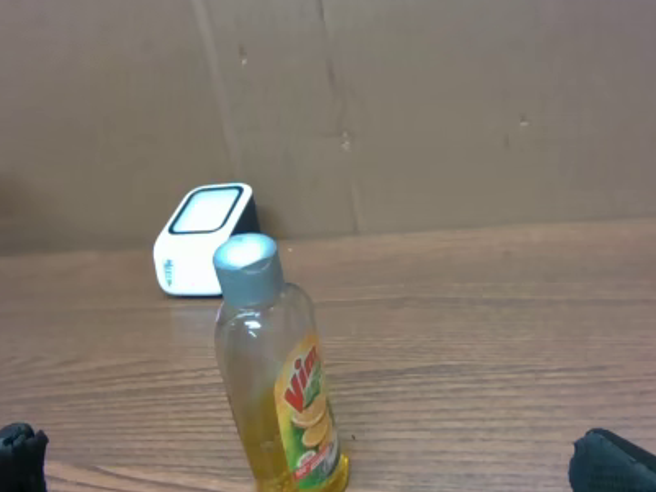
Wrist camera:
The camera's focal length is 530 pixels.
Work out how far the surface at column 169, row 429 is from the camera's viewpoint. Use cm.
38.4 cm
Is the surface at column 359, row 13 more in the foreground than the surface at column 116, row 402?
no
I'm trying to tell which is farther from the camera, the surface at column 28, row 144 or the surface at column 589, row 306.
the surface at column 28, row 144
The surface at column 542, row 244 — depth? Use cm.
54.6 cm
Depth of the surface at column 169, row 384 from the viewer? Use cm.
43.6 cm
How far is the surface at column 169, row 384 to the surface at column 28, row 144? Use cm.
48.3 cm
